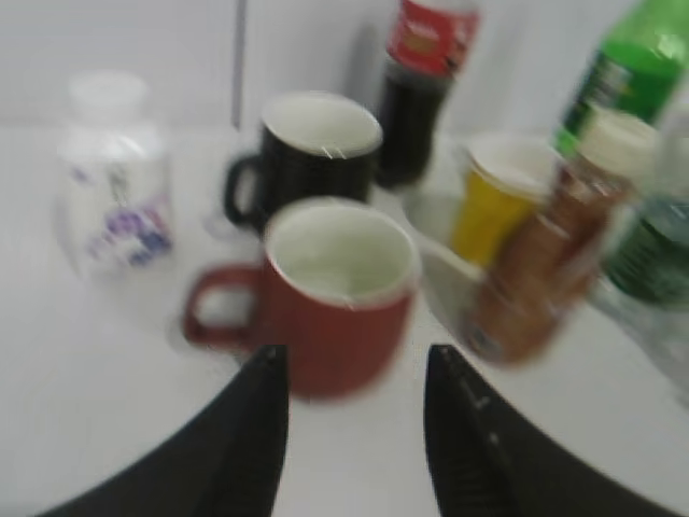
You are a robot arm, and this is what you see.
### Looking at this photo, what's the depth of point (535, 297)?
27.8 cm

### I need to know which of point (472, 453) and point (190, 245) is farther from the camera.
point (190, 245)

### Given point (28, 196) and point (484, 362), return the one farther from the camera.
point (28, 196)

